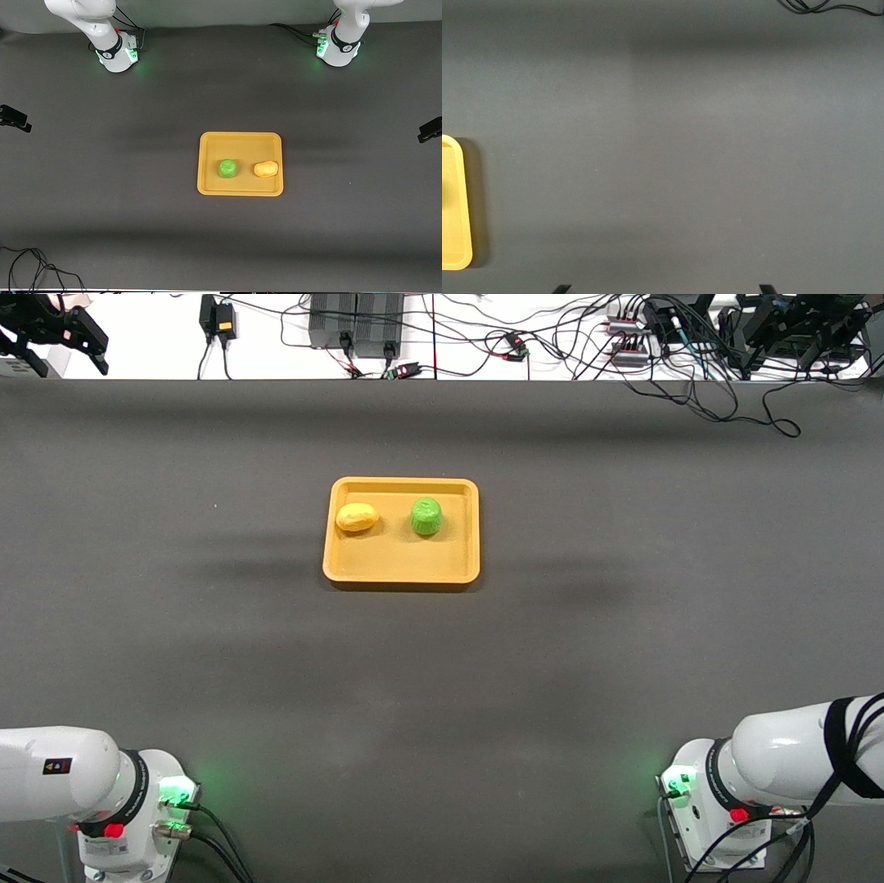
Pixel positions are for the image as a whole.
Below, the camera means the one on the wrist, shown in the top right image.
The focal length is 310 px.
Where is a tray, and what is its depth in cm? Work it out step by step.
Location: (450, 234)
Opposite edges: (448, 136), (448, 270)
Size in pixels = 270 - 136 = 134 px
Physical size ≈ 26.6 cm
Depth = focal length × physical size / size in pixels = 310 × 26.6 / 134 = 61.5 cm
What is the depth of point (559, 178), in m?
0.595
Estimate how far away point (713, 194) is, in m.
0.590
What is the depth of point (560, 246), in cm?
61.6
